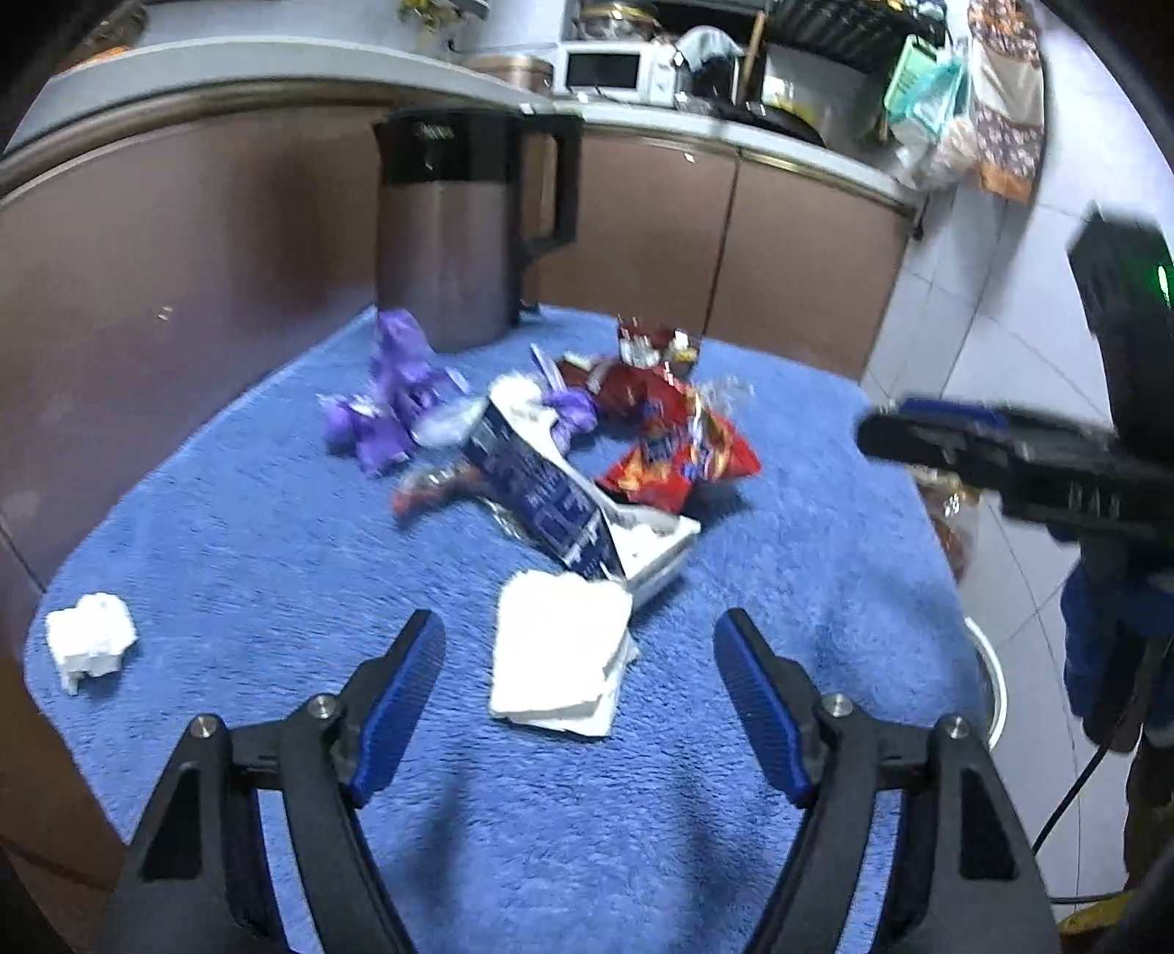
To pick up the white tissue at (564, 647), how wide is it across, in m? 0.053 m
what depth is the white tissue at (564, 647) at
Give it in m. 0.164 m
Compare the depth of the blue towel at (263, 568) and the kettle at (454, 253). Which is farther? the kettle
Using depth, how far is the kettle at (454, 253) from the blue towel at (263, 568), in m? 0.301 m
